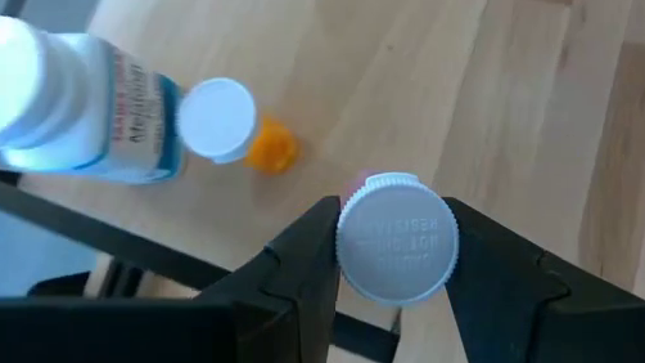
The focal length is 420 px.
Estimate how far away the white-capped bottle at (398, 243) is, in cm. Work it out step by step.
Physical span ≈ 2.7 cm
Edges: (347, 200), (444, 283)
Apparent span = √((444 - 347)² + (283 - 200)²) = 128 px
Depth = focal length × physical span / apparent span = 420 × 2.7 / 128 = 8.9 cm
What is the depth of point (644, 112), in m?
0.32
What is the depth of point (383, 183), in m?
0.09
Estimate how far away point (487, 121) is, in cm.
33.5
